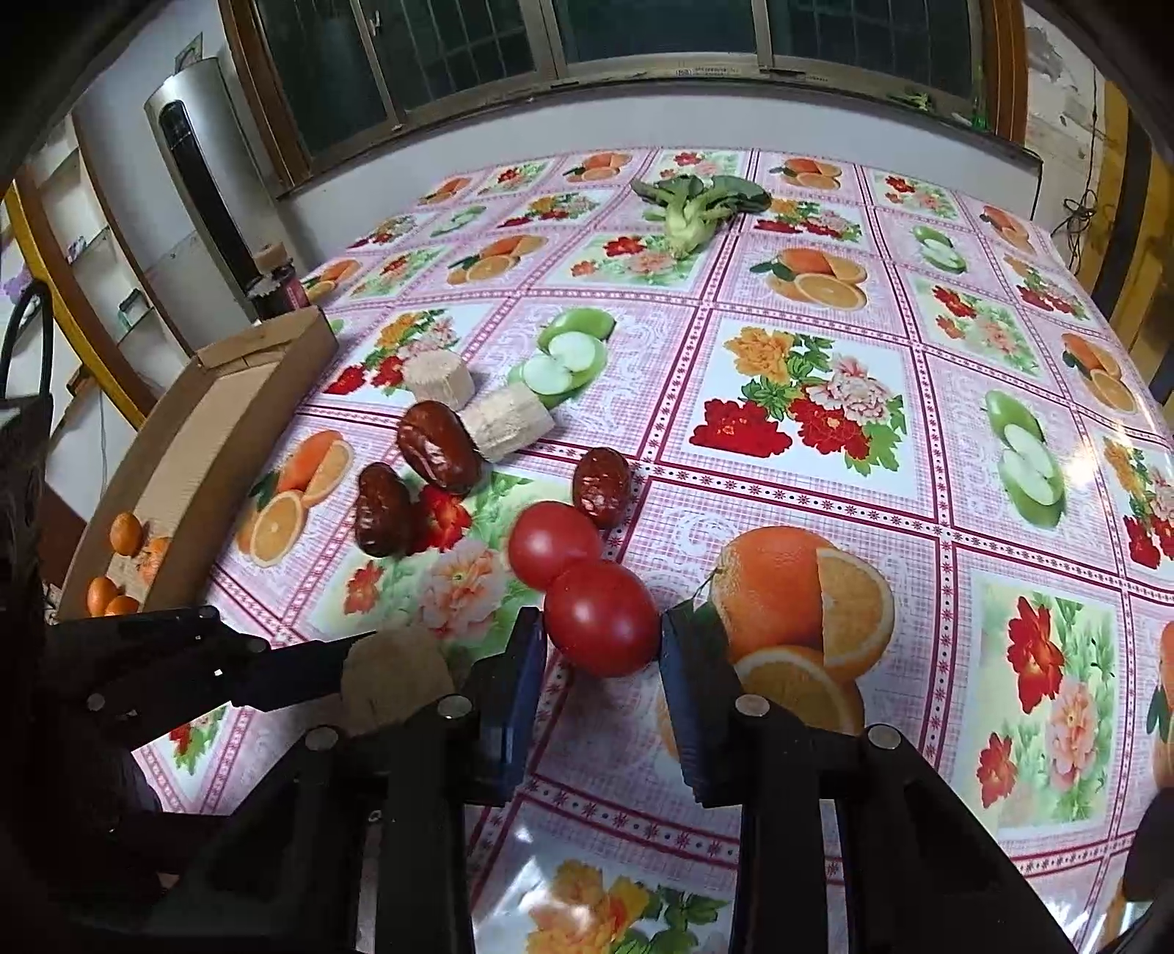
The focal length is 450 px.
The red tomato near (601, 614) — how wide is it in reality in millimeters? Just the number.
27

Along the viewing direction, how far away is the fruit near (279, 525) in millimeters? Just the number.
196

